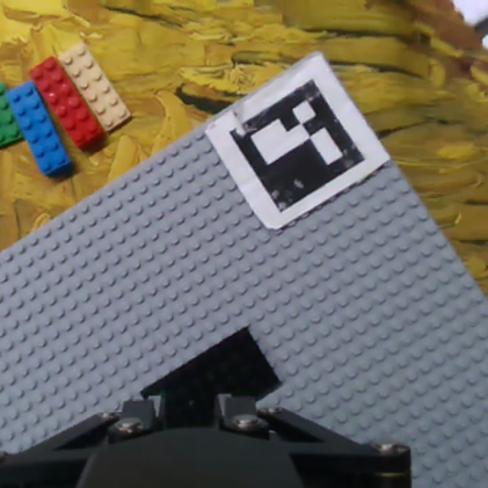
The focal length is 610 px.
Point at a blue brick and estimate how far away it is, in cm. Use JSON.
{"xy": [25, 99], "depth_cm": 31.6}
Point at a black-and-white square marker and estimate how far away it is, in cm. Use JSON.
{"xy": [296, 141], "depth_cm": 30.9}
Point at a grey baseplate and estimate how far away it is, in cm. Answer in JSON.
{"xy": [157, 270], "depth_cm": 31.4}
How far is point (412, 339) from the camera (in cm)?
30.3
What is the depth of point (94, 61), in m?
0.320
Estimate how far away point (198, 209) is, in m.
0.315
